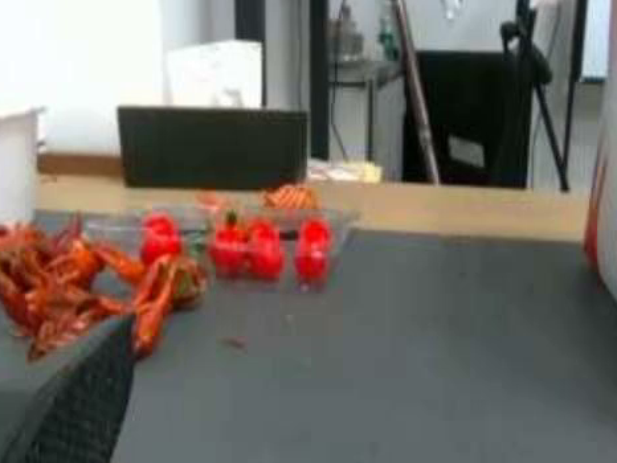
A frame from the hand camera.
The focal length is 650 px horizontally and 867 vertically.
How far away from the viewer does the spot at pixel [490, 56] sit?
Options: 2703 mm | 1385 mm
2703 mm
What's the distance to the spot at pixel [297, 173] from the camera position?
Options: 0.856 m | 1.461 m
0.856 m
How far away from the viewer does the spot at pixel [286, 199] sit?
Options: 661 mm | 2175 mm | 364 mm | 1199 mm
661 mm
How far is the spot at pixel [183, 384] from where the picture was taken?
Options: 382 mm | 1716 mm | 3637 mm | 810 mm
382 mm
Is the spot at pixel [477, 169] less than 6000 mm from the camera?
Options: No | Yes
Yes
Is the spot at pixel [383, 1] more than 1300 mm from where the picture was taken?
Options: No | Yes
Yes
